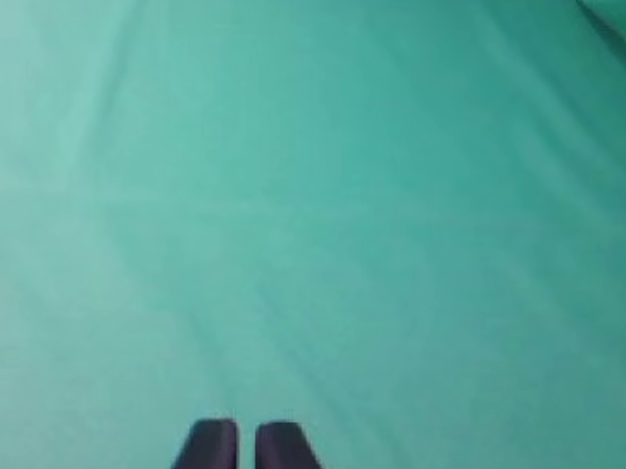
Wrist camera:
Q1. Judging by depth only, is the spot at pixel (x=244, y=169) nearer to the viewer than the spot at pixel (x=249, y=318)?
1: Yes
2: No
A1. 2

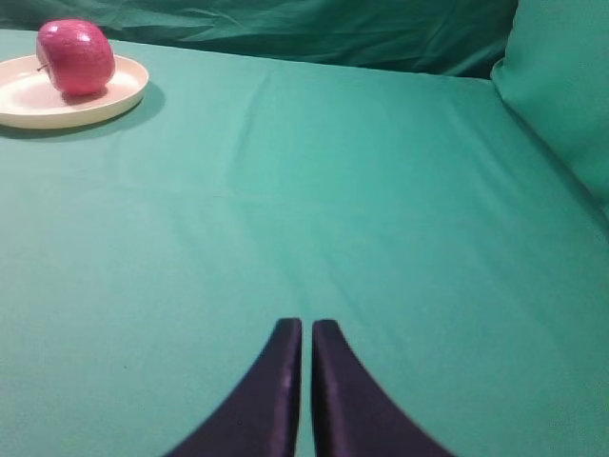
Q2. Judging by depth only, is the spot at pixel (x=295, y=135) nearer to the viewer than the spot at pixel (x=236, y=279)?
1: No
2: Yes
A2. 1

